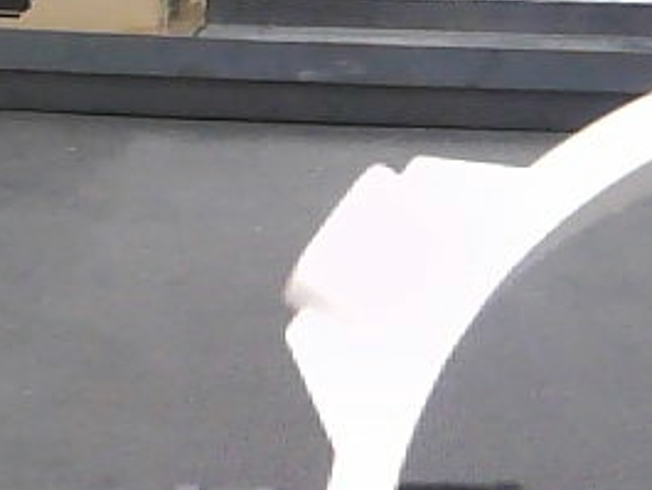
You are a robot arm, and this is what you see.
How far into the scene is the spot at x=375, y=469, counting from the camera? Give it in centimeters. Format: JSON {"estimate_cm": 11.1}
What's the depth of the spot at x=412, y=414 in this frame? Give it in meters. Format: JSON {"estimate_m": 0.117}
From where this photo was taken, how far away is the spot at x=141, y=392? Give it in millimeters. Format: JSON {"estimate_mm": 686}
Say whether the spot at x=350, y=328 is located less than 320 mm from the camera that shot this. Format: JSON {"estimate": true}
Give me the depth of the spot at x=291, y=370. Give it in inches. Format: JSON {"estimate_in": 27.8}
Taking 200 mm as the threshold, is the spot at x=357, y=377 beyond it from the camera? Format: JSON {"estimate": false}
